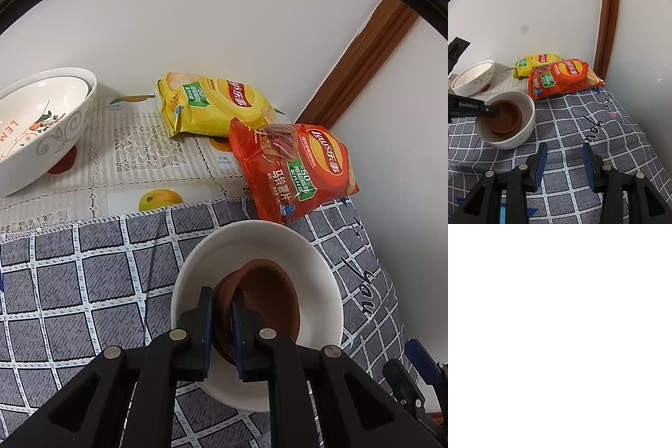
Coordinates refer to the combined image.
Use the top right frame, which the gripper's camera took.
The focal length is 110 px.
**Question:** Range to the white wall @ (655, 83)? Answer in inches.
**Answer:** around 9.5 inches

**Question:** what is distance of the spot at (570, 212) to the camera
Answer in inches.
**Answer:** around 4.8 inches

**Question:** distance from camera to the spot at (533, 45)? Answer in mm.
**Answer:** around 407 millimetres

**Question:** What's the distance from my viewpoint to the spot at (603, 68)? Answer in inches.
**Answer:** around 19.2 inches

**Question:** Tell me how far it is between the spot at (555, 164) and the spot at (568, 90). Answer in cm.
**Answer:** around 18.1 centimetres

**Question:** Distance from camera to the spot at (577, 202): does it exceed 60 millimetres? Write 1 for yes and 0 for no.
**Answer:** 1

